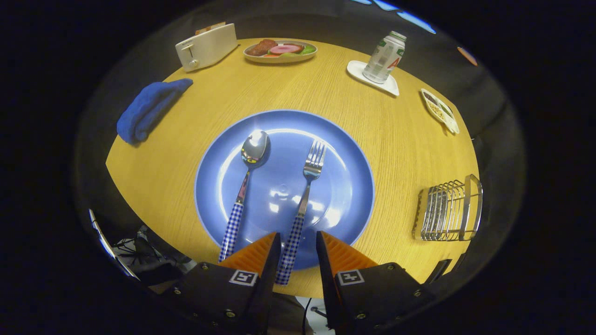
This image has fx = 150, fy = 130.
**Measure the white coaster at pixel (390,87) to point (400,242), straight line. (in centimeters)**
About 38.6 cm.

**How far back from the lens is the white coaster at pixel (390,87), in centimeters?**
About 26.9 cm.

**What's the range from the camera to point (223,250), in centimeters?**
About 10.9 cm.

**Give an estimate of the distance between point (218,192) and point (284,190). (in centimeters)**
About 7.8 cm.

